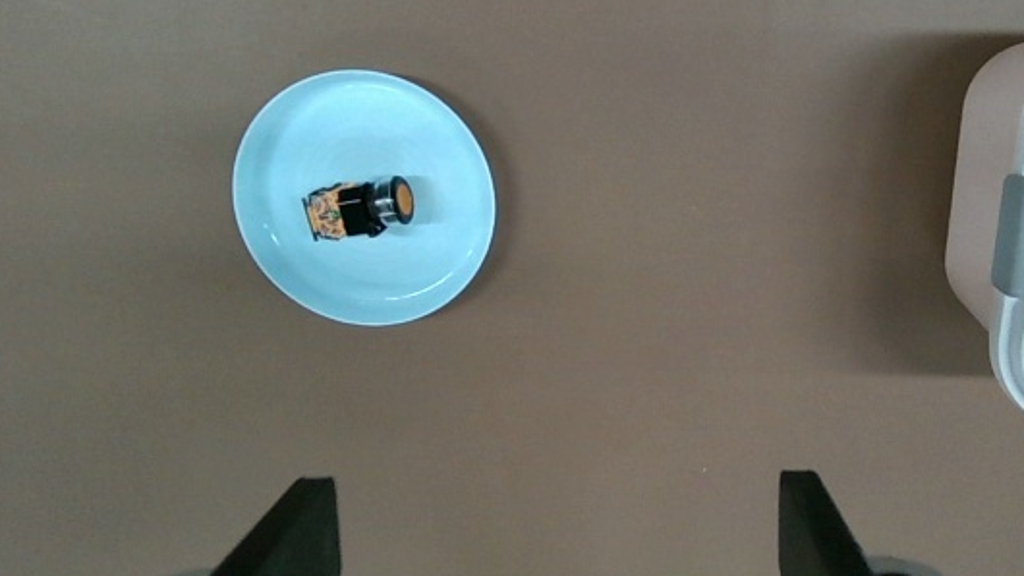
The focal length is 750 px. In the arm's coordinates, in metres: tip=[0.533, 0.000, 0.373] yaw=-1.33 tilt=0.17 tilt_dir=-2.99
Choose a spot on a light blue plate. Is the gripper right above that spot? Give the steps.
Light blue plate: at (344, 126)
Going straight down, the gripper lands at: (603, 157)
Offset right in the image ≈ -0.183 m
Offset up in the image ≈ 0.025 m
Image right, in the arm's axes = (cos(yaw), sin(yaw)) = (cos(-1.33), sin(-1.33)) = (0.238, -0.971)
Image up, in the arm's axes = (-sin(yaw), cos(yaw)) = (0.971, 0.238)
Move = offset right · image right + offset up · image up = -0.183 · (0.238, -0.971) + 0.025 · (0.971, 0.238) = (-0.019, 0.184) m
Goal = tip + move = (0.533, 0.000) + (-0.019, 0.184) = (0.514, 0.184) m
Distance to move = √((-0.019)² + 0.184²) = 0.185 m
Lined up (within 0.02 m)? 0.185 ≥ 0.02, so no
